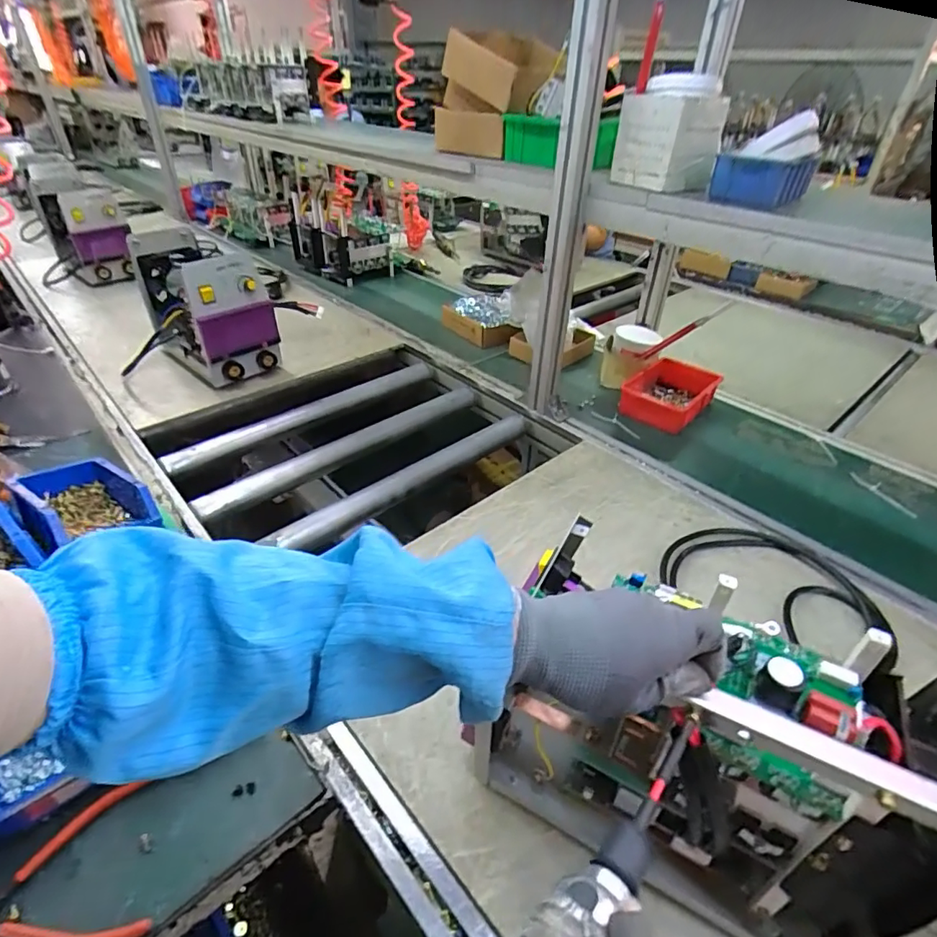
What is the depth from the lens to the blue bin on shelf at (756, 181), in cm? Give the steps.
Edge pixels: (710, 181), (809, 183)
Real size across the line of sight ≈ 13.1 cm
Size in the image = √((809 − 710)² + (183 − 181)²) = 99 px
Focal length ≈ 520 px
Distance from the camera = focal length × real size ÷ size in the image = 520 × 13.1 ÷ 99 = 68.8 cm
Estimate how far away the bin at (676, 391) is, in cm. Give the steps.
Edge pixels: (628, 379), (704, 409)
Real size across the line of sight ≈ 16.1 cm
Size in the image = √((704 − 628)² + (409 − 379)²) = 82 px
Distance from the camera = focal length × real size ÷ size in the image = 520 × 16.1 ÷ 82 = 102.1 cm
